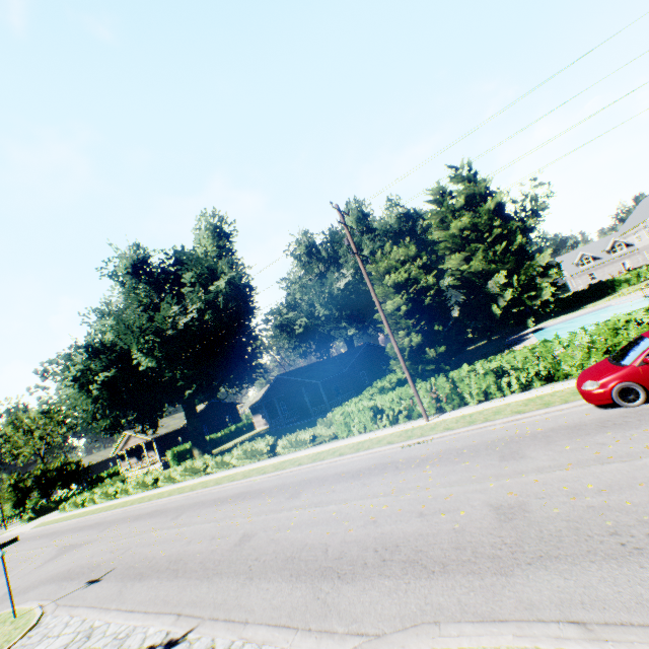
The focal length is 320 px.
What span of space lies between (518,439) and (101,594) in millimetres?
14075

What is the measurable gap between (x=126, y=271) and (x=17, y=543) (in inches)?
1041

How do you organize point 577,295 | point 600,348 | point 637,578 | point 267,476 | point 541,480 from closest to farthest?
1. point 637,578
2. point 541,480
3. point 600,348
4. point 267,476
5. point 577,295

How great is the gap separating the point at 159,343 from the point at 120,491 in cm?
1786

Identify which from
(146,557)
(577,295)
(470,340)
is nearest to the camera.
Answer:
(146,557)

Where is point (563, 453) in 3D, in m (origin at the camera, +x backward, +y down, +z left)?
(-8.04, 3.20, -5.92)

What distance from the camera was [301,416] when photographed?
4178 centimetres

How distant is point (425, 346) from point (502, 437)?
20859 mm

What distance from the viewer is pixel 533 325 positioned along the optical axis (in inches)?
1687

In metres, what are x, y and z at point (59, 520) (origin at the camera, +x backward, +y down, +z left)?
(-32.69, 19.77, 26.71)

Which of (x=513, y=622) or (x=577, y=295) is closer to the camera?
(x=513, y=622)

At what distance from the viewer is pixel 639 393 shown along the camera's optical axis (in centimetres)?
900

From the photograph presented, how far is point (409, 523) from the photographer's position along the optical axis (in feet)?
24.9

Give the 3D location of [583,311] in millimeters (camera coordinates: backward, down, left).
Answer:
(-35375, -1382, -28245)

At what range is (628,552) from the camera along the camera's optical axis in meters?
4.69

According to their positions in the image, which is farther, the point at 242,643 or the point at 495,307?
the point at 495,307

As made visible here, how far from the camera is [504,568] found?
17.3 feet

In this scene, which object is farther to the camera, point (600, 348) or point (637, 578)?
point (600, 348)

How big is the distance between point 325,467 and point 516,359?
9873 mm

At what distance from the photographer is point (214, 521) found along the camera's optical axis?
1340cm

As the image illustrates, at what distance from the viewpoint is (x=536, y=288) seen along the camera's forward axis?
40188 millimetres

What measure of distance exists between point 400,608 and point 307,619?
177cm

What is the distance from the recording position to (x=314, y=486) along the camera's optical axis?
1292cm
